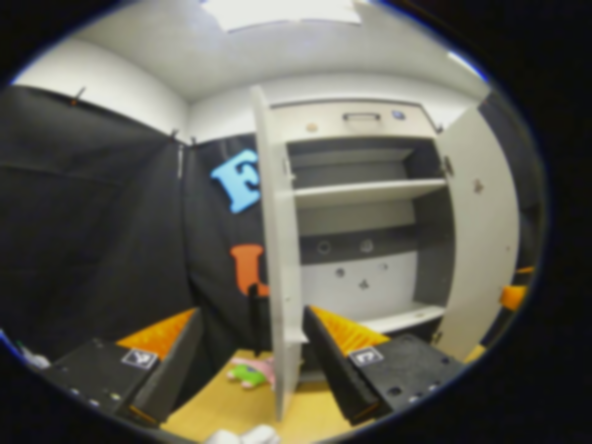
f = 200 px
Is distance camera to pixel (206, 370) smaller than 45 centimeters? no
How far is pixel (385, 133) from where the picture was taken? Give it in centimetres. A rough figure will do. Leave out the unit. 42
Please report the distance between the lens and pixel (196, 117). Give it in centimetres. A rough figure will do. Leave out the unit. 131
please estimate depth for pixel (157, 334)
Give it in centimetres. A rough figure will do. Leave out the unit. 8
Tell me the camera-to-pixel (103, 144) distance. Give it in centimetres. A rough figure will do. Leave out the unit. 45
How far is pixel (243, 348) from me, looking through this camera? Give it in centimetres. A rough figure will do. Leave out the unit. 81
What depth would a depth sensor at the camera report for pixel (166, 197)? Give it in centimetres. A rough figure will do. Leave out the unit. 83
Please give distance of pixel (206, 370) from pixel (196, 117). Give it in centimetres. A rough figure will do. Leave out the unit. 211
